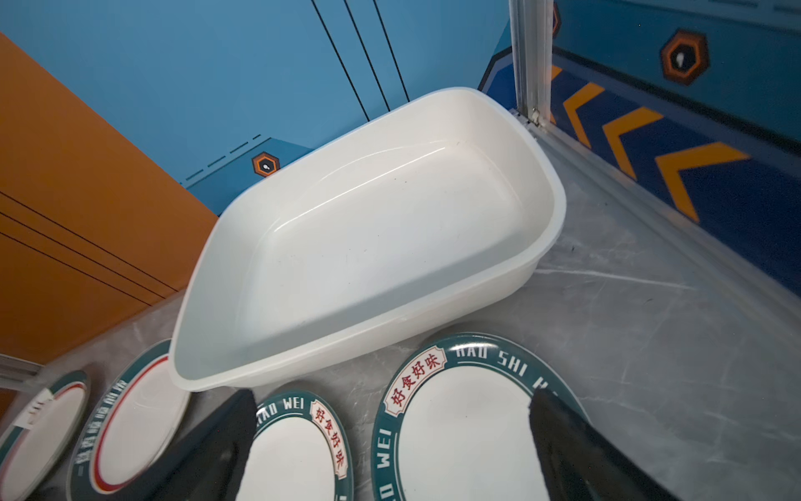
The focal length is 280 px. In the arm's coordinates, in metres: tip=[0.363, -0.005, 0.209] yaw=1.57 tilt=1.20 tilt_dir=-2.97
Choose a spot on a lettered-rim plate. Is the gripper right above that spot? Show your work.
Lettered-rim plate: pixel (464, 437)
Spot straight below the gripper: (486, 456)
Offset right in the picture: about -0.016 m
Offset up in the picture: about 0.013 m
Picture right, in the arm's axes = (cos(yaw), sin(yaw)) = (cos(1.57), sin(1.57)) = (0.001, 1.000)
Picture up, in the arm's axes = (-sin(yaw), cos(yaw)) = (-1.000, 0.001)
Move = offset right * picture right + offset up * picture up = -0.016 * (0.001, 1.000) + 0.013 * (-1.000, 0.001) = (-0.013, -0.016) m
Goal = tip + move = (0.363, -0.005) + (-0.013, -0.016) = (0.350, -0.021) m
Distance to move = sqrt((-0.013)^2 + (-0.016)^2) = 0.021 m
Lined up (within 0.02 m)? 0.021 >= 0.02, so no
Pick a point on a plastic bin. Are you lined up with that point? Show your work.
Plastic bin: pixel (368, 243)
Spot straight below the gripper: (486, 456)
Offset right in the picture: about -0.118 m
Offset up in the picture: about 0.250 m
Picture right, in the arm's axes = (cos(yaw), sin(yaw)) = (cos(1.57), sin(1.57)) = (0.001, 1.000)
Picture up, in the arm's axes = (-sin(yaw), cos(yaw)) = (-1.000, 0.001)
Move = offset right * picture right + offset up * picture up = -0.118 * (0.001, 1.000) + 0.250 * (-1.000, 0.001) = (-0.250, -0.118) m
Goal = tip + move = (0.363, -0.005) + (-0.250, -0.118) = (0.113, -0.123) m
Distance to move = sqrt((-0.250)^2 + (-0.118)^2) = 0.276 m
Lined up (within 0.02 m)? 0.276 >= 0.02, so no
